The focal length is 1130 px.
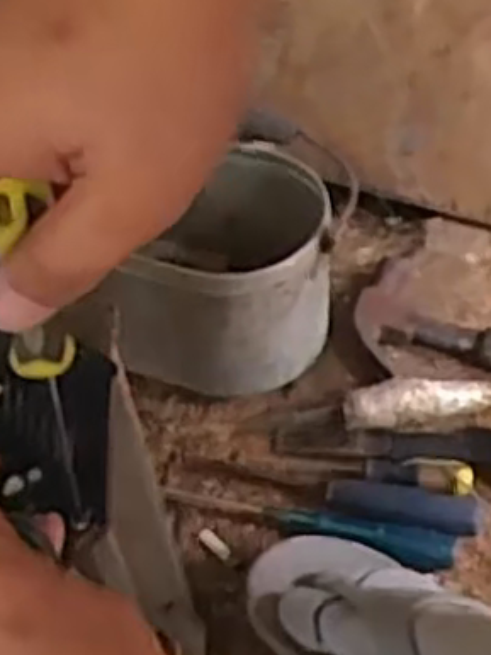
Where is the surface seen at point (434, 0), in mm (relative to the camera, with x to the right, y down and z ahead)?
(175, -302, 1031)

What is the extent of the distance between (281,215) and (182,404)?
0.20m

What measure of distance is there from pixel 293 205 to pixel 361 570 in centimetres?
35.0

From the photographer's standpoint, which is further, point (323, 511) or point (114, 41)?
point (323, 511)

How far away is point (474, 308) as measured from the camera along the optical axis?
98.1 centimetres

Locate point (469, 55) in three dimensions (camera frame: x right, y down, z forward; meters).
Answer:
(0.205, -0.248, 1.018)

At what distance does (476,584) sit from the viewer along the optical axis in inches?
32.50

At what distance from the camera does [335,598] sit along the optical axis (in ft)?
2.51

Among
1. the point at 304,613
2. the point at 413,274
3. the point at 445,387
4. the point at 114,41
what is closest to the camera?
the point at 114,41

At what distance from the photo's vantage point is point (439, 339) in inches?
37.18

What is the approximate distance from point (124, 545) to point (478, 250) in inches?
20.41

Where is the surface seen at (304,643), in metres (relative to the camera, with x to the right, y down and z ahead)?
(0.040, 0.211, 0.772)

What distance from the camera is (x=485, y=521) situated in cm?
86.7

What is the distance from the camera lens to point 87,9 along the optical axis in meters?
0.27

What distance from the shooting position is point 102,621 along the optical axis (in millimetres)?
344

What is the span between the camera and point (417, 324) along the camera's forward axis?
95.0 cm

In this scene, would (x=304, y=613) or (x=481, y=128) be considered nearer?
(x=304, y=613)

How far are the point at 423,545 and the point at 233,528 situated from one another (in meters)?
0.14

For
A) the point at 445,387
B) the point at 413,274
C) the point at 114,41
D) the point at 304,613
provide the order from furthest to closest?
1. the point at 413,274
2. the point at 445,387
3. the point at 304,613
4. the point at 114,41

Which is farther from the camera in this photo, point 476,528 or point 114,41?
point 476,528

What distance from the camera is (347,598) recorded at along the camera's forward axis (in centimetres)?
76.2

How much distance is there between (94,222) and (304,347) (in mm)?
617

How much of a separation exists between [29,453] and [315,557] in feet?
1.34
